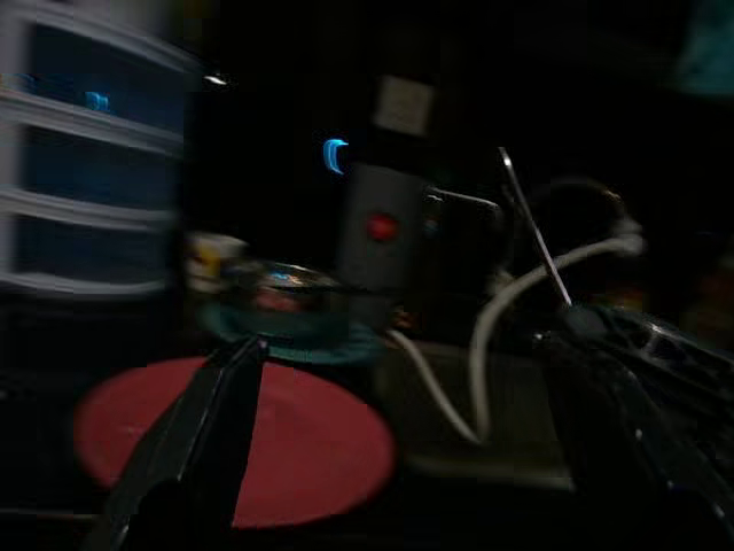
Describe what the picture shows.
A dark, blurry view shows a round red object between black gripper fingers, with a white drawer unit, a pale cable and other items behind it.
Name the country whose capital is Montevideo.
Montevideo is the capital of Uruguay.
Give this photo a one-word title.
Dimness
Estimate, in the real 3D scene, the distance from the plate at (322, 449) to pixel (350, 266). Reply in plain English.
The distance from the plate at (322, 449) to pixel (350, 266) is 362 mm.
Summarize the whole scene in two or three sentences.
The scene is very dark and blurred by motion. A flat, round red object lies at the lower left, with a white-framed drawer unit behind it and a teal dish-like object nearby. A pale curved cable or tube and a grey upright object with a red spot are near the middle, and dark gripper fingers reach in from the bottom.
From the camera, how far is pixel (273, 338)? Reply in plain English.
The estimated depth of pixel (273, 338) from the camera is 527 mm.
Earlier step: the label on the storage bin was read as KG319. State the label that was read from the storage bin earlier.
KG319
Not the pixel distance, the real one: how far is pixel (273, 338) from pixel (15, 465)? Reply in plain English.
A string stretched from pixel (273, 338) to pixel (15, 465) would measure 268 mm.
